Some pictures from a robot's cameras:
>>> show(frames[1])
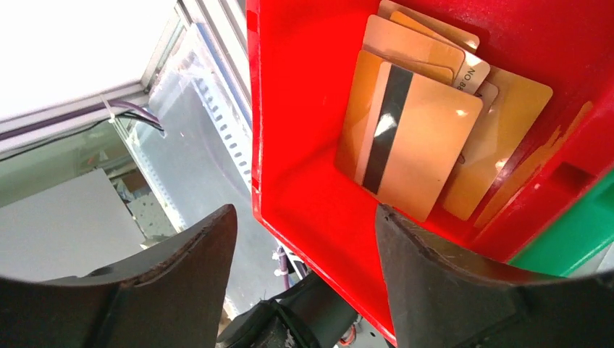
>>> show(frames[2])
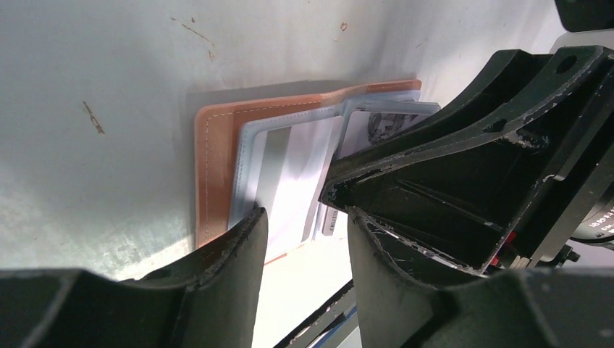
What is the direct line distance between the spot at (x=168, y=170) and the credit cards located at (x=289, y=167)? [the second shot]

They're about 59 millimeters apart.

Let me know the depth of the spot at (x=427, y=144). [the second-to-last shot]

Close to 166 millimeters.

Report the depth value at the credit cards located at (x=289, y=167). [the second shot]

Close to 155 millimeters.

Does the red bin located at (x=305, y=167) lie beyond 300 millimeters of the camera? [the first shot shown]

No.

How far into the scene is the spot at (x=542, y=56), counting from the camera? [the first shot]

I'd estimate 123 millimeters.

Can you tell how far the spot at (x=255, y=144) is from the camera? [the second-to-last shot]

Maybe 165 millimeters.

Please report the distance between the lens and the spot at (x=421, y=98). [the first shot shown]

156 millimeters, roughly.

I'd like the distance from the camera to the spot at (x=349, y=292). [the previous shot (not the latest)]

170 millimeters, roughly.

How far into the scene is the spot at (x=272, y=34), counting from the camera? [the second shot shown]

116 millimeters, roughly.

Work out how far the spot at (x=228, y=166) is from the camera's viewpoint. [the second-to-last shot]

Estimated at 374 millimeters.

